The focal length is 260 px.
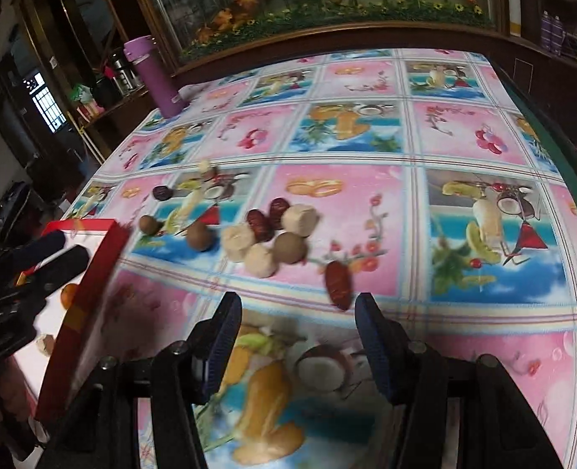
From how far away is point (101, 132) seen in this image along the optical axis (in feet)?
5.25

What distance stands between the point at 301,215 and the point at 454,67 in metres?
0.41

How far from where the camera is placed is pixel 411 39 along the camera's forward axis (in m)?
0.79

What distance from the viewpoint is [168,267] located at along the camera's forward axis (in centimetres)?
22.1

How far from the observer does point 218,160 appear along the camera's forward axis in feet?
1.00

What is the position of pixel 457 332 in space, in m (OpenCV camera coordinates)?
(0.102, 0.060, 0.123)

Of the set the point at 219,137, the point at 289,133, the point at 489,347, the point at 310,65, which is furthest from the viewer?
the point at 310,65

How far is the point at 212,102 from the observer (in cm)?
47.3

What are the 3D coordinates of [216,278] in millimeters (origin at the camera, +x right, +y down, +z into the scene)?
(-57, 35, 199)

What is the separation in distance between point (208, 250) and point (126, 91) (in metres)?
1.86

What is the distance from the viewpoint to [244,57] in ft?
3.47

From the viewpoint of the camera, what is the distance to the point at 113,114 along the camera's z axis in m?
1.32

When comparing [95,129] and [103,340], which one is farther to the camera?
[95,129]

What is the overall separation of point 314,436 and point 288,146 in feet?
0.89

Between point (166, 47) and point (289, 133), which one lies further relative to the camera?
point (166, 47)

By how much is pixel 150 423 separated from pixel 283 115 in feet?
1.24

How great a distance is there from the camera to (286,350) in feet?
0.49

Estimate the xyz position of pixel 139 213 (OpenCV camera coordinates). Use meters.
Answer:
(-0.193, -0.027, 0.294)

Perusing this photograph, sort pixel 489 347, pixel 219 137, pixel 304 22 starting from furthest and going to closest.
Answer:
1. pixel 304 22
2. pixel 219 137
3. pixel 489 347

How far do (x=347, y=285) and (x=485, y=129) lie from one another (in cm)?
25.6

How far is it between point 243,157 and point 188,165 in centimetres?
8.9

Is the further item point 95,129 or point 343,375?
point 95,129

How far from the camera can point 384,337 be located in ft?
0.26
